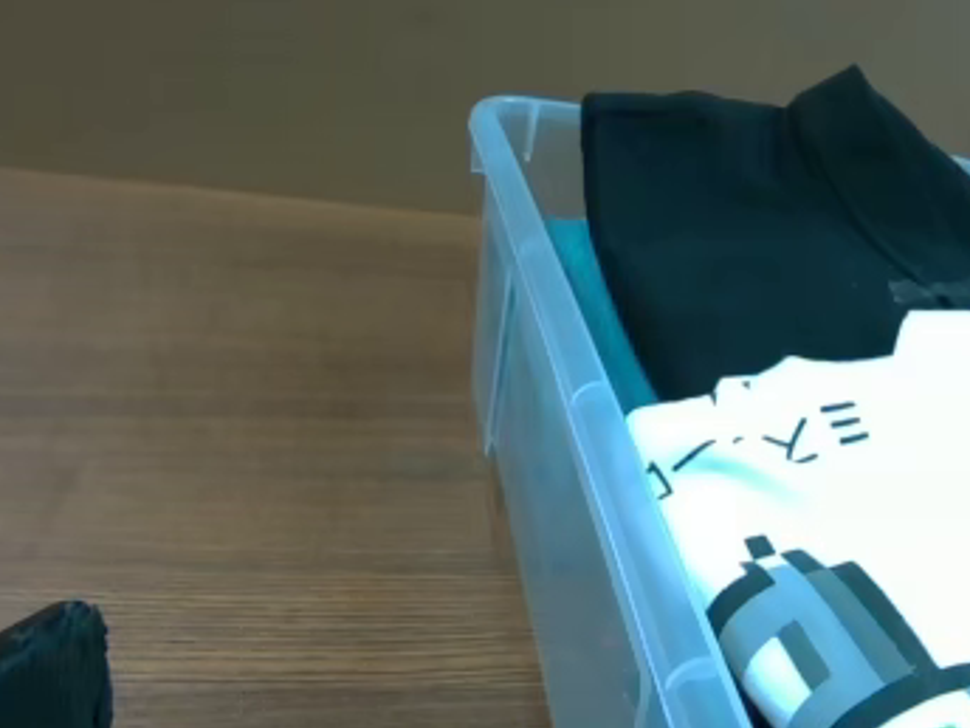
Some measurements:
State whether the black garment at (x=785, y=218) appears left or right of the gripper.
right
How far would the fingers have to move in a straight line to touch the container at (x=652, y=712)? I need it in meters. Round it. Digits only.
0.07
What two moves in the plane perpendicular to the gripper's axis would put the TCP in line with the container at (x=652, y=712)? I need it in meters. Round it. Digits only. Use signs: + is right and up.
[0.02, -0.05]
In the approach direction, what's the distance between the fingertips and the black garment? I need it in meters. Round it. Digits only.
0.28
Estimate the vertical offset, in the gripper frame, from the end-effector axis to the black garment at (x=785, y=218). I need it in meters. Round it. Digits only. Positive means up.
-0.05
